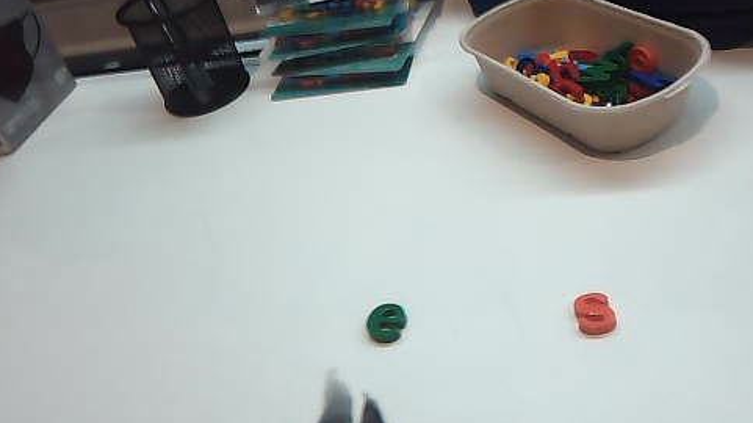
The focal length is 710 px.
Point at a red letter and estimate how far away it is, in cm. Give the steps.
Pixel: (595, 310)
Opposite edges: (588, 293), (601, 334)
Size in the image = sqrt((601 - 588)^2 + (334 - 293)^2) = 43 px
True size: about 2.4 cm
Depth = focal length * true size / size in the image = 710 * 2.4 / 43 = 39.6 cm
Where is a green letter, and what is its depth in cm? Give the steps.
Pixel: (389, 320)
Opposite edges: (365, 324), (406, 324)
Size in the image = 406 - 365 = 41 px
True size: about 2.3 cm
Depth = focal length * true size / size in the image = 710 * 2.3 / 41 = 39.8 cm
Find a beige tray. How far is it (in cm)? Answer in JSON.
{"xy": [662, 101], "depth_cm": 44.8}
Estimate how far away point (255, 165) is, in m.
0.572
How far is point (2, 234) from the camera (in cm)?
57.4
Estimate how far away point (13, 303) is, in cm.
49.9
